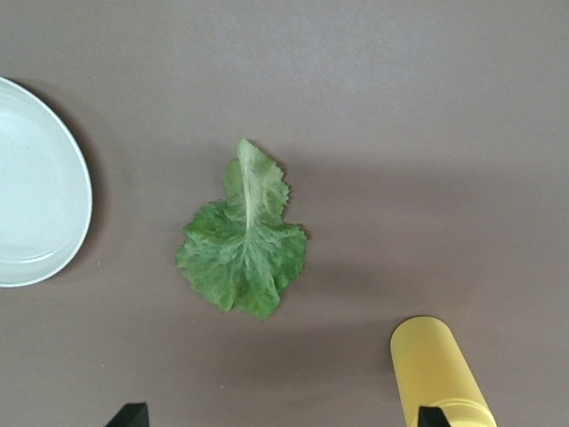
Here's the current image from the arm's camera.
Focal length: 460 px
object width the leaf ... 11 cm
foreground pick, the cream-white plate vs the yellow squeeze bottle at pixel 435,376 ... the yellow squeeze bottle
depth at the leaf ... 44 cm
